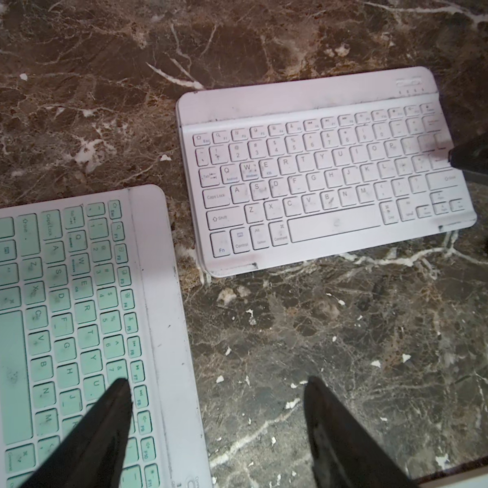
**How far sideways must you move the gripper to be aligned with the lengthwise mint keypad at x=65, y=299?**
11.2 cm left

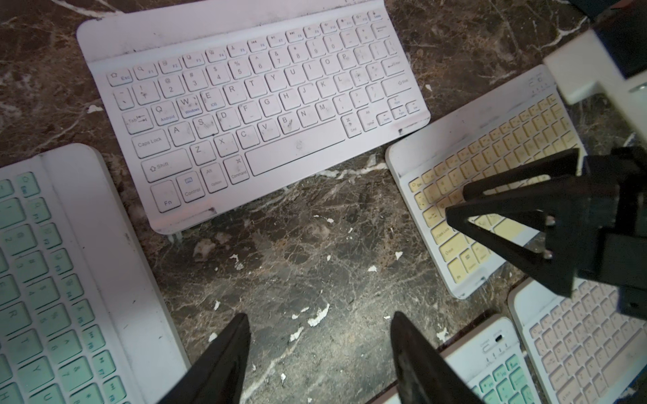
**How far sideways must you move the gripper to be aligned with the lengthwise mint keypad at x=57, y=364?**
15.7 cm left

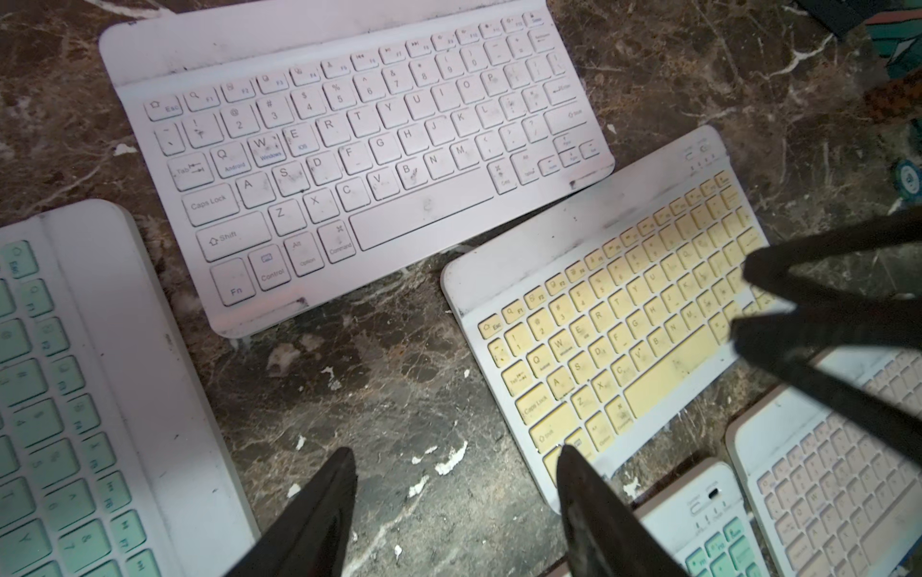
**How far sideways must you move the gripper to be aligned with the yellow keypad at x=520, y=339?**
4.0 cm right

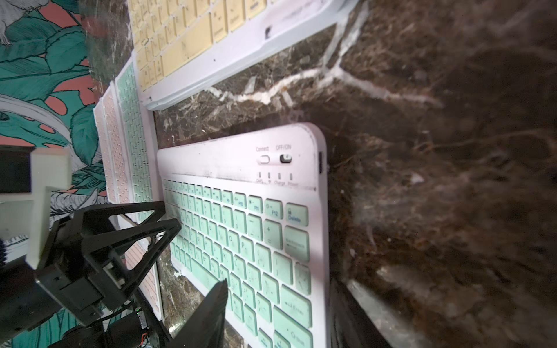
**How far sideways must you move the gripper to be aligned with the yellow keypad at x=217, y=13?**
3.6 cm left

